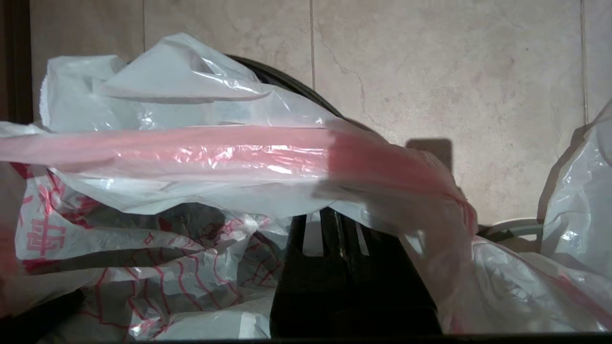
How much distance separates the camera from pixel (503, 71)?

It's roughly 350 mm from the lens.

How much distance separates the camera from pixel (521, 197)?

It's roughly 349 mm from the lens.

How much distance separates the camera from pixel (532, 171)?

It's roughly 345 mm from the lens.

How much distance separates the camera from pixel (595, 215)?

It's roughly 289 mm from the lens.

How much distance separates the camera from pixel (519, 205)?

It's roughly 351 mm from the lens.

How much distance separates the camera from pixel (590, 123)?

It's roughly 326 mm from the lens.

